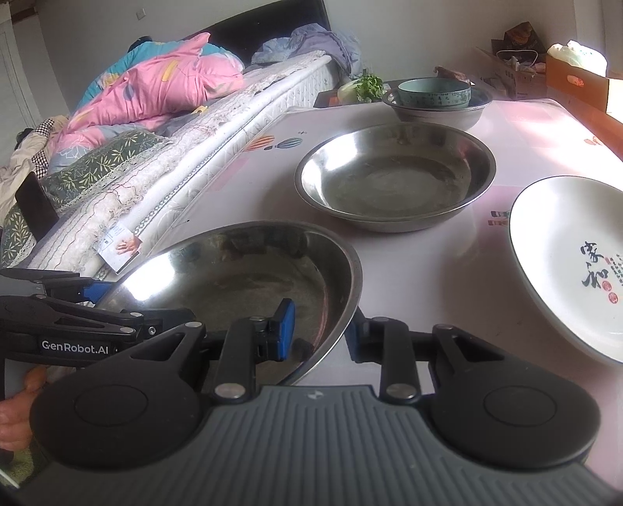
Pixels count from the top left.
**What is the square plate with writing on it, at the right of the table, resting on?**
The plate is round, not square; it rests on the table.

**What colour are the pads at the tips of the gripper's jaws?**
Blue

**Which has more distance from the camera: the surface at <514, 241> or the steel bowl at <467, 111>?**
The steel bowl at <467, 111>

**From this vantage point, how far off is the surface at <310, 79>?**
117.1 centimeters

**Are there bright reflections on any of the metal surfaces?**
Yes, the shiny metal bowls show bright white reflections.

